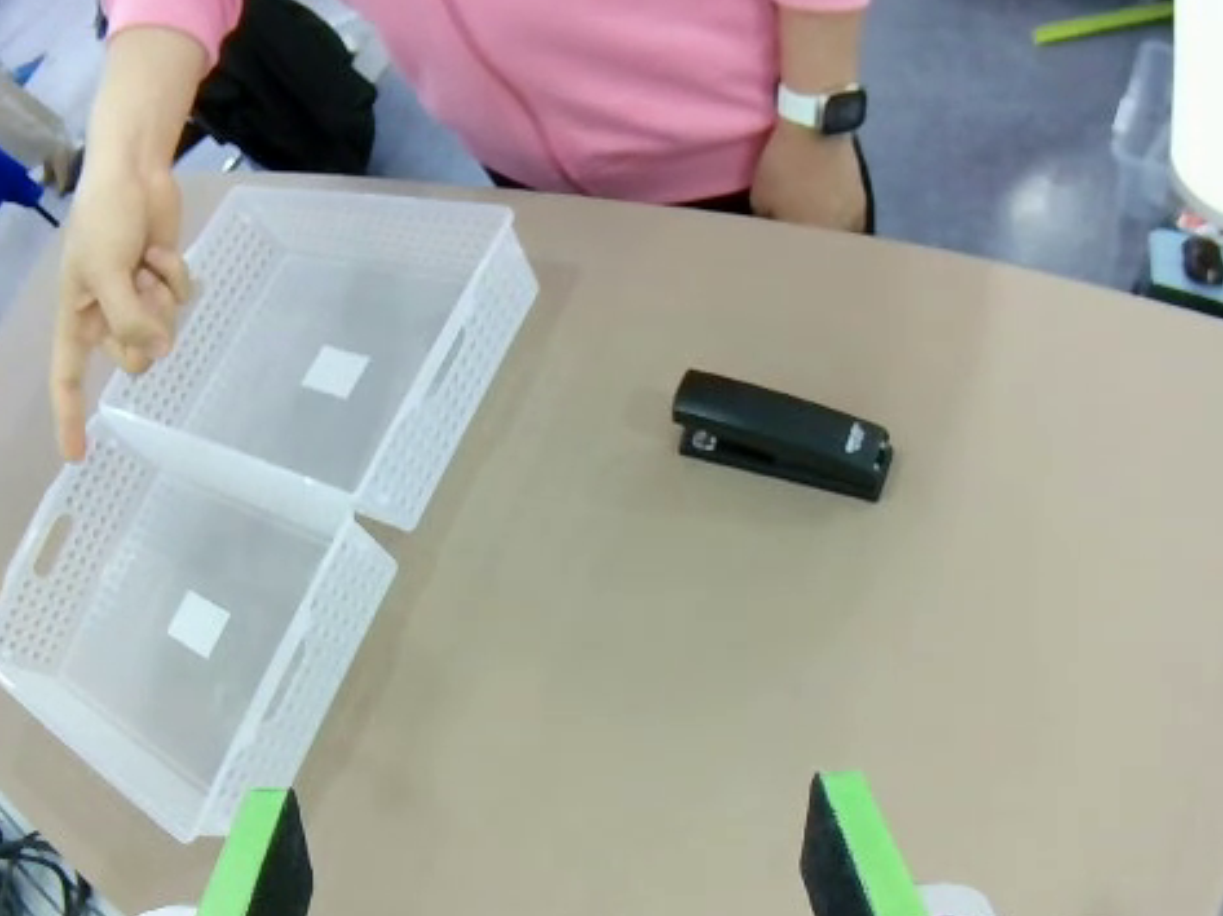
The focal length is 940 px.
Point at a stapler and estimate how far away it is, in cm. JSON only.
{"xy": [782, 433], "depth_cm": 46.7}
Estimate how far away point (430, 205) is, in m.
0.599
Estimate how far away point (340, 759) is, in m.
0.549
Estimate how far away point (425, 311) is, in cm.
66.1
